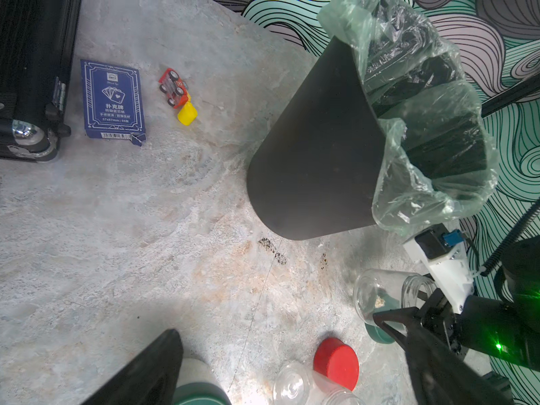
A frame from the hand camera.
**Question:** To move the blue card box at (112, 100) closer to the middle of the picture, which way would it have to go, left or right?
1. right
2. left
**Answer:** 1

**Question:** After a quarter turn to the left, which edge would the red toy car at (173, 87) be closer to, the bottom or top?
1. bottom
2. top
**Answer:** 1

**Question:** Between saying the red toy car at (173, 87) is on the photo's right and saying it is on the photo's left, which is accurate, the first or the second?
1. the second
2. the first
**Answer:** 1

